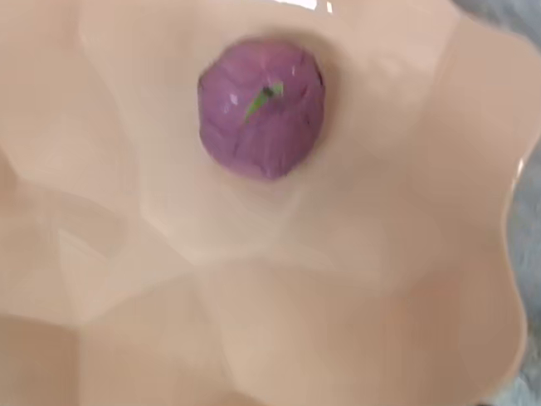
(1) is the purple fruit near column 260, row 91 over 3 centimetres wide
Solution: Yes.
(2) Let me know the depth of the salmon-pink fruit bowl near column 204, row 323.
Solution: Roughly 22.7 centimetres.
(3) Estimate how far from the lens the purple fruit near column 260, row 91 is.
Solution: Roughly 22.0 centimetres.
